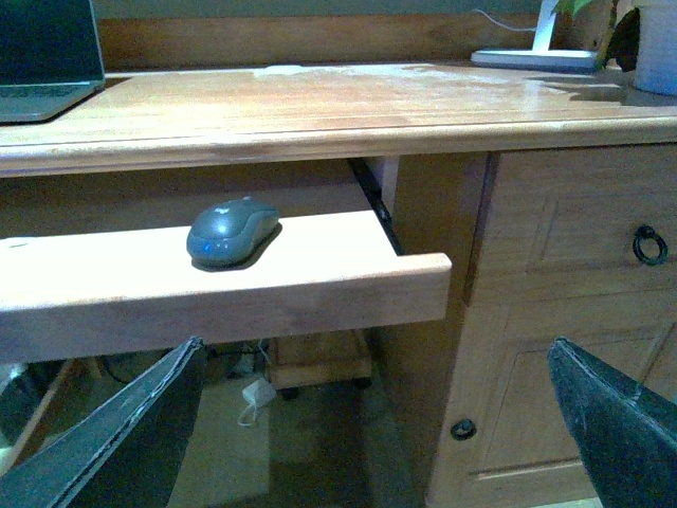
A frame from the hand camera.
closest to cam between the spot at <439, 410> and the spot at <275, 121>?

the spot at <275, 121>

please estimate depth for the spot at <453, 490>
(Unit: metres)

approximately 0.731 m

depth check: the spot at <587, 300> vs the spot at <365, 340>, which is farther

the spot at <365, 340>

